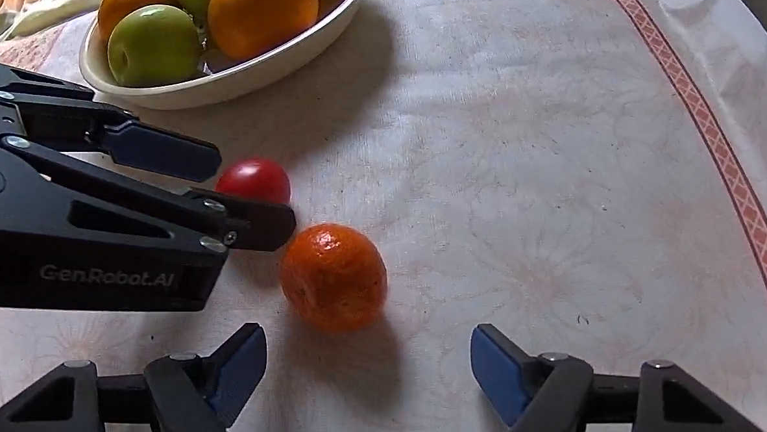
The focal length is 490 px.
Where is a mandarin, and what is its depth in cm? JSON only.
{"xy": [330, 271], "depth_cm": 15.9}
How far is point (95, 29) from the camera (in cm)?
28.0
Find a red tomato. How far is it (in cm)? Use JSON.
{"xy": [251, 177], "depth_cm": 19.4}
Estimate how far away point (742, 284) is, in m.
0.160
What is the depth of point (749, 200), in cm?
18.0
